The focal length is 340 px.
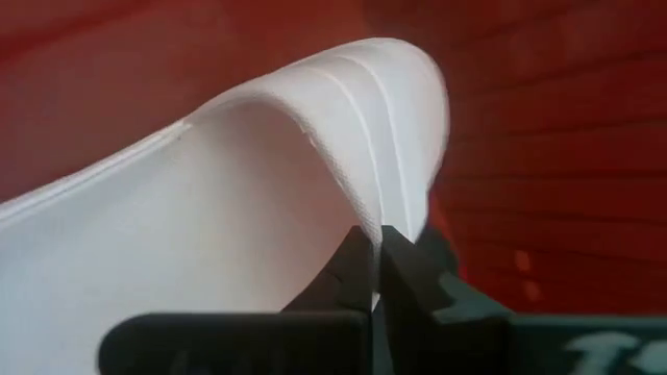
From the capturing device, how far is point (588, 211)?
0.206 metres

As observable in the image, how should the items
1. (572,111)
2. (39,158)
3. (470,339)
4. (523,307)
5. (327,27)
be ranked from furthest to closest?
(523,307)
(327,27)
(572,111)
(39,158)
(470,339)

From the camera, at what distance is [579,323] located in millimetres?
34

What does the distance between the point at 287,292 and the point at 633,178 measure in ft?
0.625

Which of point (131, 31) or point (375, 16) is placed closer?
point (131, 31)

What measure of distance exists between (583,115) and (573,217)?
7.2cm

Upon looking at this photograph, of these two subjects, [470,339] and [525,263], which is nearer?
[470,339]

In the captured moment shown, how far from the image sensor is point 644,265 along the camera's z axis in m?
0.201

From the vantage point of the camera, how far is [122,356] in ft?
0.120

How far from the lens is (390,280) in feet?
0.247

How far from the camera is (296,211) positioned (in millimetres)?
146

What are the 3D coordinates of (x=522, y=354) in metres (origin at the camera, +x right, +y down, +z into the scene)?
(0.020, 0.018, 0.035)

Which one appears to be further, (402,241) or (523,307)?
(523,307)

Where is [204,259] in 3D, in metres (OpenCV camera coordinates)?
(-0.057, 0.034, 0.152)

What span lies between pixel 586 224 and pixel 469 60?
12.7cm

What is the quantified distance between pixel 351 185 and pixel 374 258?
25 millimetres

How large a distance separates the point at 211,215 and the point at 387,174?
3.11 inches

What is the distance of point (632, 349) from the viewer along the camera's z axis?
0.035 m

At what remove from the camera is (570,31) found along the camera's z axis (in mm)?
162

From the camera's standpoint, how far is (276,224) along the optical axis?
150 mm

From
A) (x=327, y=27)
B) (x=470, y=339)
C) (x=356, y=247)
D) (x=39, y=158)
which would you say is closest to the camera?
(x=470, y=339)

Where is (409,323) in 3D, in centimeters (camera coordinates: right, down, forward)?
(1.4, 2.6, 6.3)
